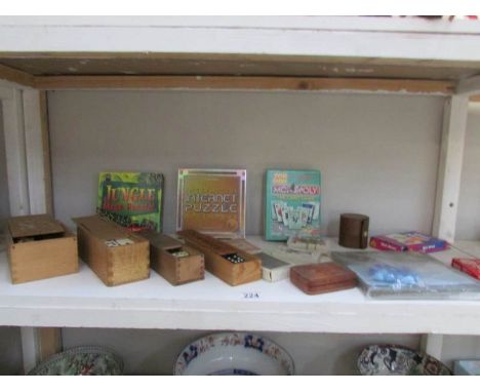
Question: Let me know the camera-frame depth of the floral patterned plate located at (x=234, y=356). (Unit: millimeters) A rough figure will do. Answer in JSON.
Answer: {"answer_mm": 1206}

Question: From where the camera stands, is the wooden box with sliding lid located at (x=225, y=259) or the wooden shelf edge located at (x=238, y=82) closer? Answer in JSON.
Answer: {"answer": "wooden box with sliding lid"}

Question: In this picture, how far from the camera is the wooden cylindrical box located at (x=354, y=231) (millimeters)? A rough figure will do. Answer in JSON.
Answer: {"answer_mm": 1087}

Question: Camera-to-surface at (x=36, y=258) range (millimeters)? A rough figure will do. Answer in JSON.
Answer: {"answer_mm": 907}

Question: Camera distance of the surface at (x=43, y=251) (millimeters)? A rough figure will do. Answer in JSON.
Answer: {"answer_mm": 911}

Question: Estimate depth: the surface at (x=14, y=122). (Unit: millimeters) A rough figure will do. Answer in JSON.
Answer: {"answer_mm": 1100}

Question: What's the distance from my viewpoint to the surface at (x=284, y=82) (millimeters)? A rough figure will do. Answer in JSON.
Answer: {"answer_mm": 1095}

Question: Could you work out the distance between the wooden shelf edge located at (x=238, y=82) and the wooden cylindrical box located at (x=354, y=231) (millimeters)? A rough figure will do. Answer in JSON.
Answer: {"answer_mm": 417}

